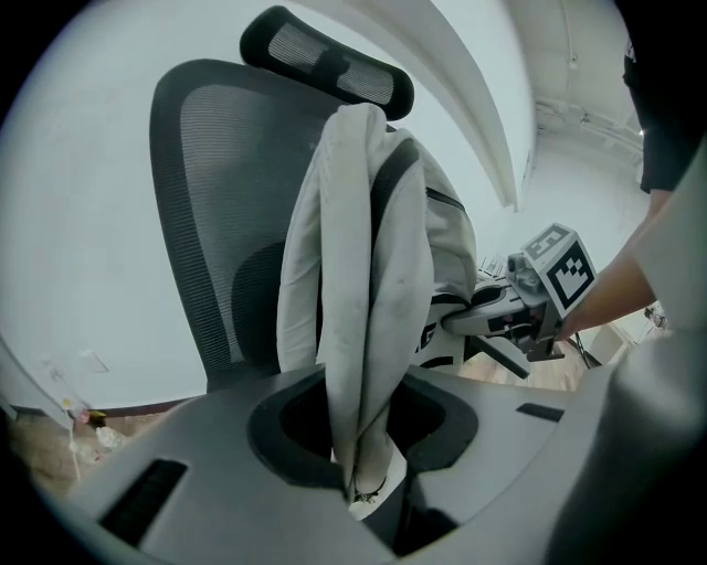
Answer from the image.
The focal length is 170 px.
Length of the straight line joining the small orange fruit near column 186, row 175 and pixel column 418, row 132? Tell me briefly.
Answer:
The camera can't see the small orange fruit from here.
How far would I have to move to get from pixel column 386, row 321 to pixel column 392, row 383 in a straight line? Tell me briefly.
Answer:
32 mm
